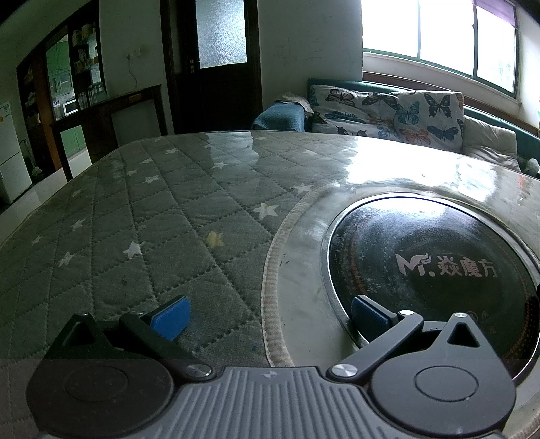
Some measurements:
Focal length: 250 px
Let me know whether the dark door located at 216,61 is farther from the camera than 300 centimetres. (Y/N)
N.

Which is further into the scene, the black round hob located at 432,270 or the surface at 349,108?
The surface at 349,108.

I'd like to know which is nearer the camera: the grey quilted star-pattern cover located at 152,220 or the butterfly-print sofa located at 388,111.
The grey quilted star-pattern cover.

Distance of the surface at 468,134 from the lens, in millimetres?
Roughly 1276 millimetres.

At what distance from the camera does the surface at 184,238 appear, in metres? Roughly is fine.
Roughly 0.22 metres.

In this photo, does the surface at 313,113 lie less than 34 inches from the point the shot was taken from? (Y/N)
N.

